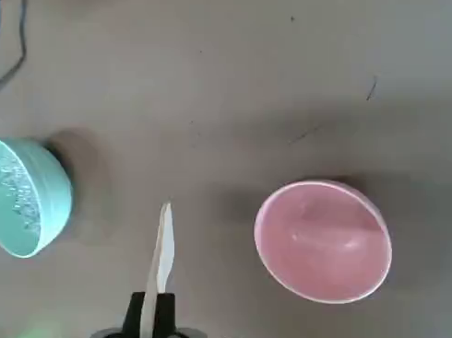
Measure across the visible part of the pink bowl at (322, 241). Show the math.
Actual size ≈ 11.8 cm
Edges: (255, 242), (390, 242)
Apparent size = 390 - 255 = 135 px
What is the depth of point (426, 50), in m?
0.28
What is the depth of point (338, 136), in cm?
34.1
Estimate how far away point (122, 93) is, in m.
0.49
